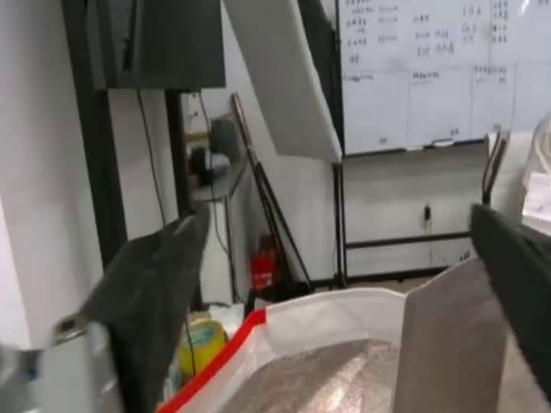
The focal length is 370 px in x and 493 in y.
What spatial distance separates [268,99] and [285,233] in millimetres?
1072

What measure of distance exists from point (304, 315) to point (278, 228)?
2436 mm

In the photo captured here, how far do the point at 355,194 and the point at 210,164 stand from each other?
112.6 cm

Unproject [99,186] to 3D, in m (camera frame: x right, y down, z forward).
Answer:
(-0.332, -0.028, 0.744)

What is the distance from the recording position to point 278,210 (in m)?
2.633

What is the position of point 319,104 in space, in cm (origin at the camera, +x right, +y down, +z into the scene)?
(17.6, -29.8, 145.4)

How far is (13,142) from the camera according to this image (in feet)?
2.150

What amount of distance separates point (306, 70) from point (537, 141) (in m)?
0.995

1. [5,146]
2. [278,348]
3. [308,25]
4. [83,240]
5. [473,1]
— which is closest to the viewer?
[278,348]

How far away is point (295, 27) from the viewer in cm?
136.4

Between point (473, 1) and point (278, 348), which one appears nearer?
point (278, 348)

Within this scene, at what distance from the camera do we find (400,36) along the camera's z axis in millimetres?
2343

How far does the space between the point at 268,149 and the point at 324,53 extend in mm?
1085

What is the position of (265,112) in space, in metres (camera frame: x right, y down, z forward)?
(-0.044, -0.341, 1.842)

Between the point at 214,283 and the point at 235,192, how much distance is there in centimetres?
44.6

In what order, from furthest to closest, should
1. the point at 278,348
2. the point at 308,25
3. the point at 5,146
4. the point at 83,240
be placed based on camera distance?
1. the point at 308,25
2. the point at 83,240
3. the point at 5,146
4. the point at 278,348

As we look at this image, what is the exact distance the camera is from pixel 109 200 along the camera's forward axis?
2.458 ft

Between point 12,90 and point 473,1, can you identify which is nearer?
point 12,90

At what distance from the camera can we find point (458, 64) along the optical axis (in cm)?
236.3

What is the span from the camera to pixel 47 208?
2.375ft

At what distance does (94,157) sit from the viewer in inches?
28.86

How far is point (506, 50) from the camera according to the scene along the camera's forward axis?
2341 mm

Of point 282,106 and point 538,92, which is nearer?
point 282,106
